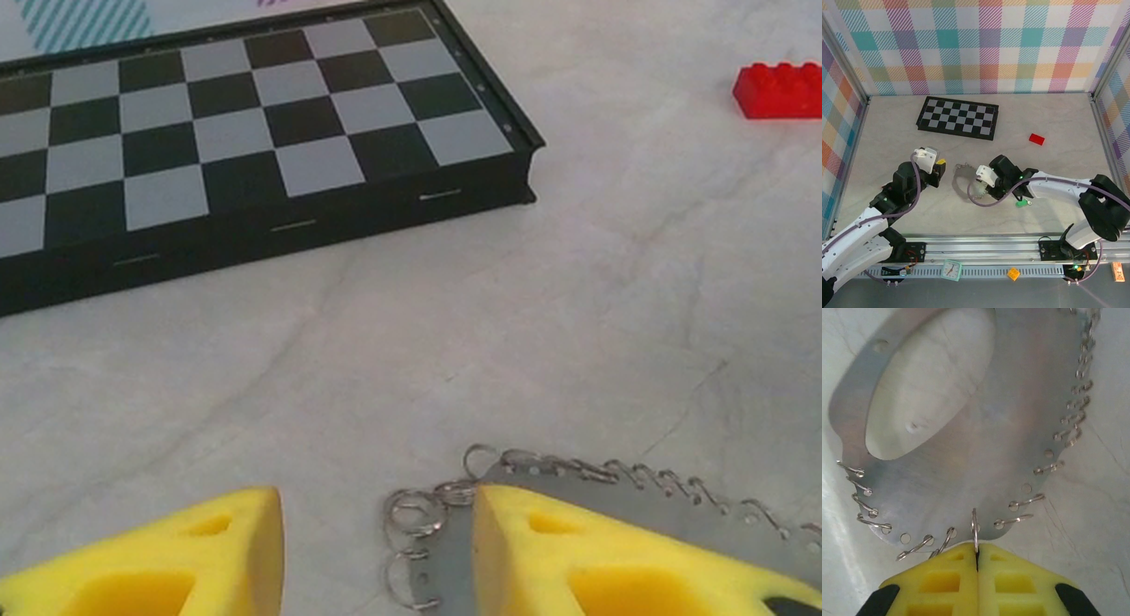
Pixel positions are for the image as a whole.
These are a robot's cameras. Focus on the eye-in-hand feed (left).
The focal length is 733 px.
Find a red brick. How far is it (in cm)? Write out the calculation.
Location: (797, 90)
Opposite edges: (797, 66), (797, 119)
Span in pixels = 119 - 66 = 53 px
Real span ~ 3.4 cm
Depth = focal length * real span / span in pixels = 733 * 3.4 / 53 = 47.0 cm
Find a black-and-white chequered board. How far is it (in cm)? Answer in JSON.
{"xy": [186, 155], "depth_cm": 39.0}
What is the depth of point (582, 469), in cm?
30.2
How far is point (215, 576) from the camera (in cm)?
6.8
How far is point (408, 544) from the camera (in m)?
0.283
